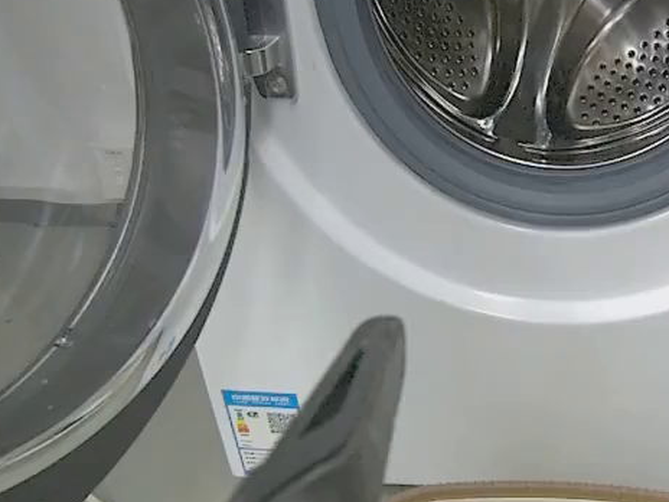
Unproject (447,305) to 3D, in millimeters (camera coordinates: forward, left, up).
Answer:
(572, -88, -44)

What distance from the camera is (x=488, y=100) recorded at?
33.46 inches

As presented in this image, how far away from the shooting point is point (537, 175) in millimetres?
536

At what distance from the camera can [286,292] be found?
608 millimetres

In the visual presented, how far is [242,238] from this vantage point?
23.22 inches

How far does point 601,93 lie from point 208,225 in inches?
21.80

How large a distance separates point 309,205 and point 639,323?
0.899ft

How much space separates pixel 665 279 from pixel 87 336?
15.45 inches

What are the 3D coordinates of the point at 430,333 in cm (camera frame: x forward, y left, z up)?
(59.0, -7.7, -6.9)

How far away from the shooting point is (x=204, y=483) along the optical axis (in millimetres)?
782

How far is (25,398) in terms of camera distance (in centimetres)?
37.9

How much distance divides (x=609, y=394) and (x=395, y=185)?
253 millimetres

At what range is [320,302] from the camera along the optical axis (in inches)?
23.80

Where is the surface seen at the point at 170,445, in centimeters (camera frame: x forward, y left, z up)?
(84.5, 17.1, -21.3)

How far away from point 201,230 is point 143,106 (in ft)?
0.211

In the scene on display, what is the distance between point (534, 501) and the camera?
20.21 inches

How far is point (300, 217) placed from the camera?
570 millimetres

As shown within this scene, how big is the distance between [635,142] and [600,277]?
11.3 centimetres
